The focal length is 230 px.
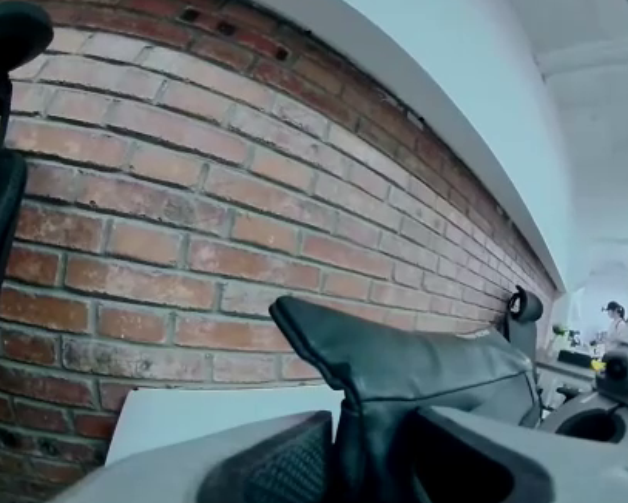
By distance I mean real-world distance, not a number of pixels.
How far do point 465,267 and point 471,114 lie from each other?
50.5 centimetres

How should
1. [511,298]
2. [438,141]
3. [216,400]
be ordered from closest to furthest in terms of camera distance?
[216,400], [438,141], [511,298]

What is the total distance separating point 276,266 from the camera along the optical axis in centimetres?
42.5

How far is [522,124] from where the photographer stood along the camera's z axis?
722 mm

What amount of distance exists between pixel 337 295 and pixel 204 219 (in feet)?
0.921

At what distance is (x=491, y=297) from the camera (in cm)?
84.9

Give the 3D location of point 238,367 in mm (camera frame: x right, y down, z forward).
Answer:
(-143, 199, 386)

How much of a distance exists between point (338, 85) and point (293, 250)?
0.376 metres

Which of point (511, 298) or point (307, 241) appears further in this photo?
point (511, 298)

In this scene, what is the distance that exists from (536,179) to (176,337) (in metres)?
1.435

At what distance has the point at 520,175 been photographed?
0.697m

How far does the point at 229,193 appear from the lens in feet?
1.291

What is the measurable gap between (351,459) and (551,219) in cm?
170.1

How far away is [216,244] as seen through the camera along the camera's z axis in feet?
1.258

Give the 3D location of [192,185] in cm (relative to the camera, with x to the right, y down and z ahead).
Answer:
(-19.1, -10.5, 36.9)

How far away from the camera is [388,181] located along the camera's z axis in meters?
0.543

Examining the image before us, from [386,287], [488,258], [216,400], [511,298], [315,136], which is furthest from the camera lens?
[511,298]

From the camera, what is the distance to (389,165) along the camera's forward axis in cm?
54.6

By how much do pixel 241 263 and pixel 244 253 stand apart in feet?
0.053

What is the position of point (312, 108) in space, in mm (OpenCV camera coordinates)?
(-14, -286, 457)

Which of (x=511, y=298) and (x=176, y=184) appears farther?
(x=511, y=298)

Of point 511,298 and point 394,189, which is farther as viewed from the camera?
point 511,298

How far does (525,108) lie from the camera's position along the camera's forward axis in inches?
29.79
